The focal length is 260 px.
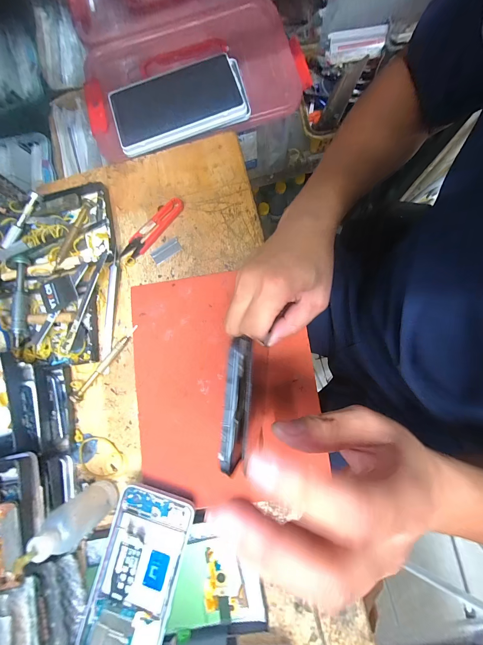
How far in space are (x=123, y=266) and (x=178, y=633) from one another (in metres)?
0.390

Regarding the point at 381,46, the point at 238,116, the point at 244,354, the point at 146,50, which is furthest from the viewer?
the point at 381,46

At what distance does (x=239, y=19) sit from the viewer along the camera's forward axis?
0.395m

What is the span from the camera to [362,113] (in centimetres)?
27.3

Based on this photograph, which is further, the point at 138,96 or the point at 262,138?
the point at 262,138

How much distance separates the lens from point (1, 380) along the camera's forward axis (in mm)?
280

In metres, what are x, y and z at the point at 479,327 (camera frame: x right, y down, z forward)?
(0.217, 0.005, 0.241)

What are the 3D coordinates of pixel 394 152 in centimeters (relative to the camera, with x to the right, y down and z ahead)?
(16.6, -18.4, 28.8)

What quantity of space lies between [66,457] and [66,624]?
0.479 ft

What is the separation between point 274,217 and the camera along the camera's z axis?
86.7 centimetres

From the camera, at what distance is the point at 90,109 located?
0.397 metres

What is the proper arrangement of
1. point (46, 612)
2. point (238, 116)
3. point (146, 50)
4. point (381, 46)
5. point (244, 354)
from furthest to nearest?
point (381, 46)
point (146, 50)
point (238, 116)
point (46, 612)
point (244, 354)

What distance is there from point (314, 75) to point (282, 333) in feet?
1.792

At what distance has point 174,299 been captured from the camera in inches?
12.54

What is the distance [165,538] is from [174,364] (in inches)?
6.77

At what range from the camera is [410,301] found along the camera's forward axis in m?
0.310

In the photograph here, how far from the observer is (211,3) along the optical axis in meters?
0.405

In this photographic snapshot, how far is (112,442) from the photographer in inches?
12.02

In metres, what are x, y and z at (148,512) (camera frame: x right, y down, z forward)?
(-0.095, 0.193, 0.269)

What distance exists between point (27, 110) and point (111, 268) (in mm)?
441

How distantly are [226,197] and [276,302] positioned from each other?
0.192 m

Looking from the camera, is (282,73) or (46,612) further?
(282,73)

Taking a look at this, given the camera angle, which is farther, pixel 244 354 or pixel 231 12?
pixel 231 12
